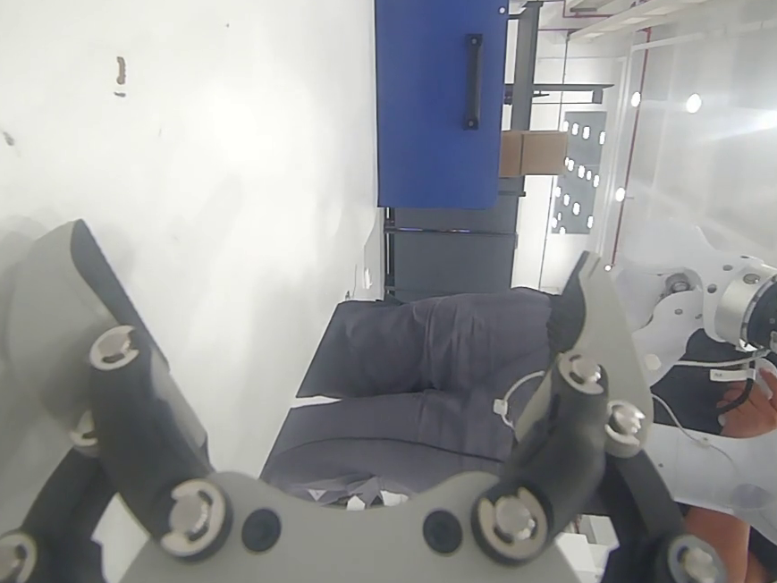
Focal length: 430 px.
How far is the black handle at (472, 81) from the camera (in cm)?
60.9
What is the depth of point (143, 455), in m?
0.068
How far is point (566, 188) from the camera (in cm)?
661.7
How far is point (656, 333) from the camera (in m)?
0.411
